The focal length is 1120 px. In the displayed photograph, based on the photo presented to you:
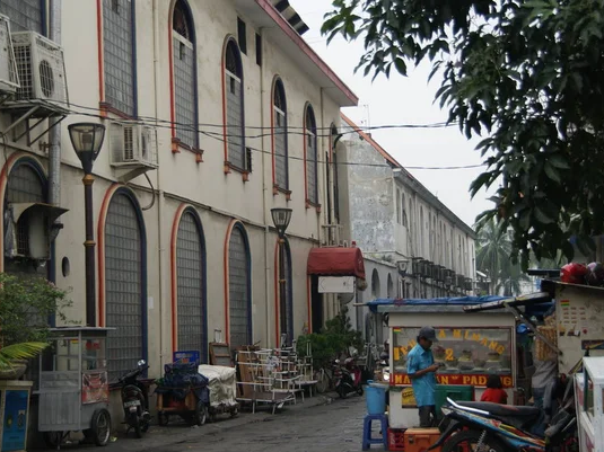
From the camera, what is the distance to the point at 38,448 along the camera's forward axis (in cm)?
1561

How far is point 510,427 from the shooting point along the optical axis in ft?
38.2

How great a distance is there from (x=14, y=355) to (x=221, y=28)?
1520 cm

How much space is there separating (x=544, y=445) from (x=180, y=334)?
12300 millimetres

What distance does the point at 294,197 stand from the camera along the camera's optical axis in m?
32.1

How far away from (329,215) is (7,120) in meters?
21.2

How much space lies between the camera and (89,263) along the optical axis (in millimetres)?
17036

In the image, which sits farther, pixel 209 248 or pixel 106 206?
pixel 209 248

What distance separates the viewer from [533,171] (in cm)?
891

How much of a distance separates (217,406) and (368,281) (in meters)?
20.3

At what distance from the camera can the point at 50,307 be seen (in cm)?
1440

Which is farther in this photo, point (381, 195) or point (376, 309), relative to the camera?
point (381, 195)

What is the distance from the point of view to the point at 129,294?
2010 cm

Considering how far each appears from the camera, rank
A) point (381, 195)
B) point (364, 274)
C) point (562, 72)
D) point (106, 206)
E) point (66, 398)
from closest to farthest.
point (562, 72) → point (66, 398) → point (106, 206) → point (364, 274) → point (381, 195)

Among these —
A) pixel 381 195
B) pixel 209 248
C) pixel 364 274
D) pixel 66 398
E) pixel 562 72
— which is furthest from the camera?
pixel 381 195

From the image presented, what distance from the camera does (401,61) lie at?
9.98 metres

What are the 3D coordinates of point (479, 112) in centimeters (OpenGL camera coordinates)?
(158, 102, -994)

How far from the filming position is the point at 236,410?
22.1m

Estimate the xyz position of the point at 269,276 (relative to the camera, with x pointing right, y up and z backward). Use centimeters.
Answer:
(-85, -132, -2911)

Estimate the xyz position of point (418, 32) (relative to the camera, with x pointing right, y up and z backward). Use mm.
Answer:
(1047, 1749, -10053)

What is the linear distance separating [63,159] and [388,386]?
6150 millimetres

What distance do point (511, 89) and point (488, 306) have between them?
5.41 m

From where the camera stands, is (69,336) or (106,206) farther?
(106,206)
